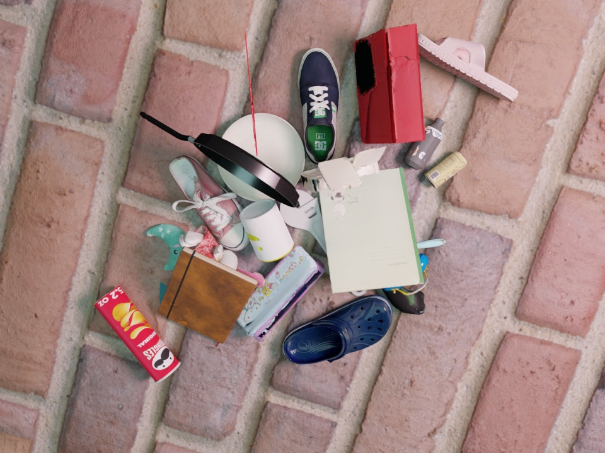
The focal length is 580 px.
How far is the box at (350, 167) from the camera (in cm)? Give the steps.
Edge pixels: (302, 175), (385, 151)
Actual size parallel to the image plane ≈ 16.6 cm
Size in the image = √((385 - 302)² + (175 - 151)²) = 86 px
Distance from the camera = focal length × actual size / size in the image = 580 × 16.6 / 86 = 112.0 cm
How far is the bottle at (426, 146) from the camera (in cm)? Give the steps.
Edge pixels: (440, 118), (410, 167)
Actual size parallel to the image plane ≈ 11.8 cm
Size in the image = √((440 - 410)² + (167 - 118)²) = 57 px
Distance from the camera = focal length × actual size / size in the image = 580 × 11.8 / 57 = 120.1 cm
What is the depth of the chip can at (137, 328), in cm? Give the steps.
Edge pixels: (105, 294), (169, 375)
Actual size parallel to the image plane ≈ 22.7 cm
Size in the image = √((169 - 105)² + (375 - 294)²) = 103 px
Distance from the camera = focal length × actual size / size in the image = 580 × 22.7 / 103 = 127.8 cm
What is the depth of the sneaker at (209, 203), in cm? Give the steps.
Edge pixels: (170, 171), (248, 241)
Actual size parallel to the image plane ≈ 22.0 cm
Size in the image = √((248 - 170)² + (241 - 171)²) = 105 px
Distance from the camera = focal length × actual size / size in the image = 580 × 22.0 / 105 = 121.5 cm
